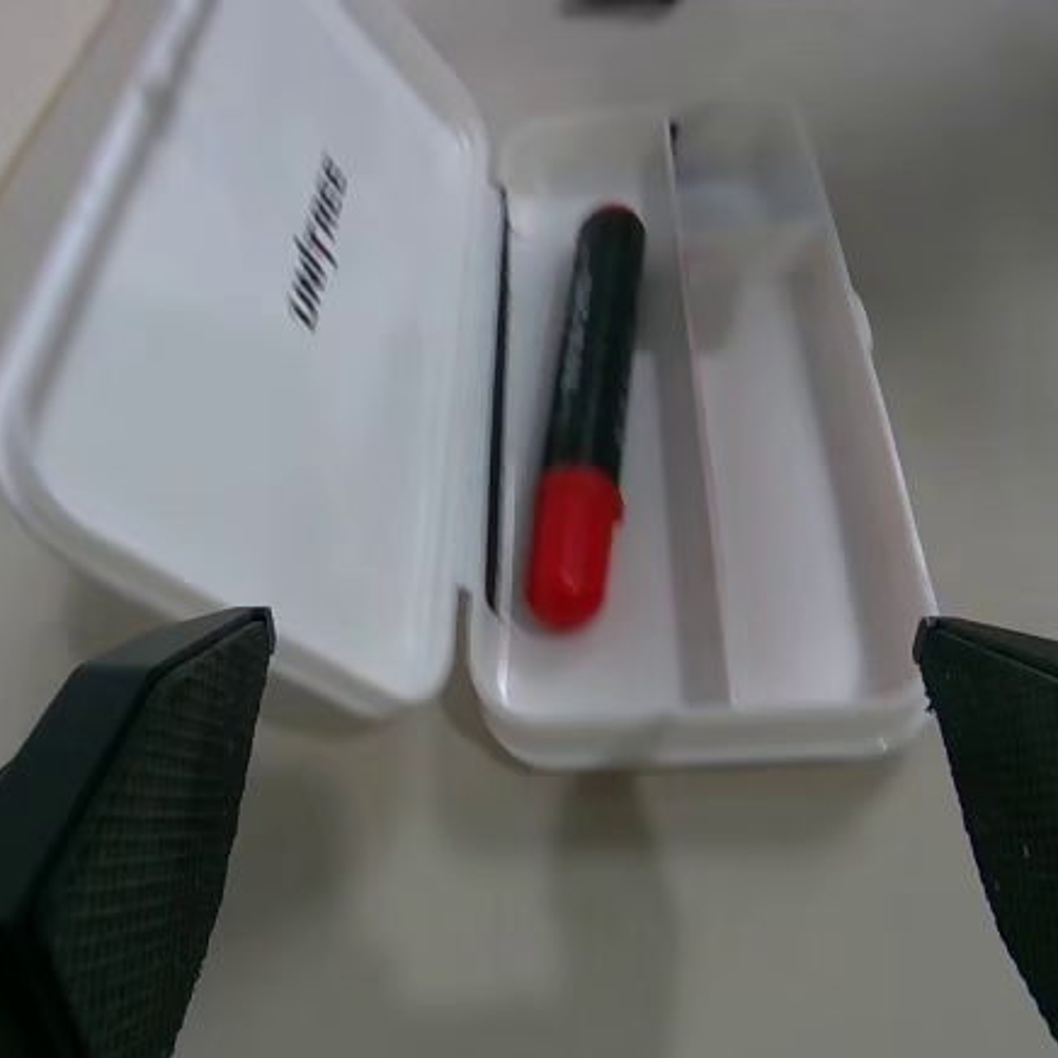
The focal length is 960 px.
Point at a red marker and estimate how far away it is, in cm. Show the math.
Pixel: (583, 447)
Edge pixels: (549, 414), (624, 422)
Size in the image = sqrt((624 - 549)^2 + (422 - 414)^2) = 75 px
Real size: about 1.6 cm
Distance from the camera = focal length * real size / size in the image = 960 * 1.6 / 75 = 20.5 cm
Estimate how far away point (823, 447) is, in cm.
20.2
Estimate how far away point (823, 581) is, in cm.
18.5
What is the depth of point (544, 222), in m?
0.260
